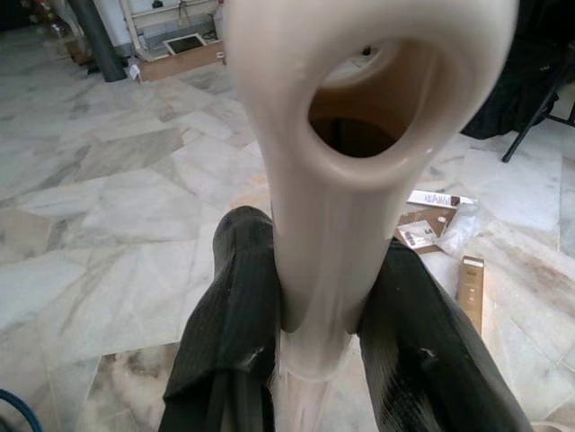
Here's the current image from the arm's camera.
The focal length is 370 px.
The distance between the lens and the surface at column 350, row 240 is 6cm.
The scene depth at the surface at column 67, row 251 is 113cm.
The distance of the surface at column 530, row 382 from the surface at column 350, row 240 is about 90cm.
The image puts the surface at column 358, row 294 at a depth of 7cm.
